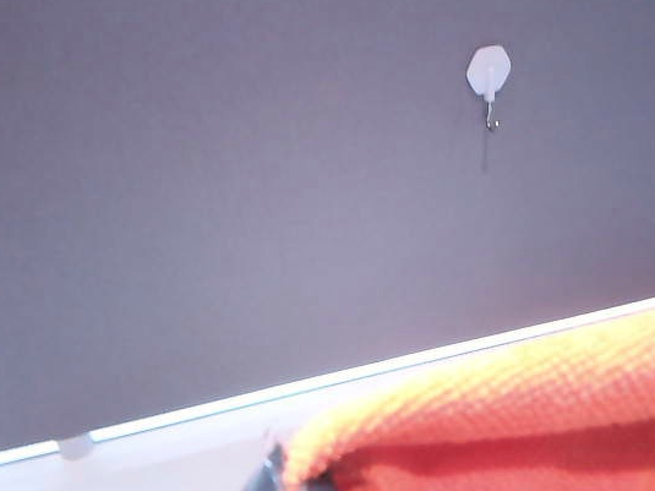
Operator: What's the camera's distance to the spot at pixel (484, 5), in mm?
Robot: 339 mm
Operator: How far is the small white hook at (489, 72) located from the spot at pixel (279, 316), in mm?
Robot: 220 mm
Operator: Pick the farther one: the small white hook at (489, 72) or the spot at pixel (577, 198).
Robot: the spot at pixel (577, 198)
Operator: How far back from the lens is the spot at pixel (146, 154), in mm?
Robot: 325 mm
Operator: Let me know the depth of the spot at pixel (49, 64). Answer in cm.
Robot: 29.2 cm
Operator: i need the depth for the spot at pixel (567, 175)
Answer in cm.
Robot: 41.6 cm
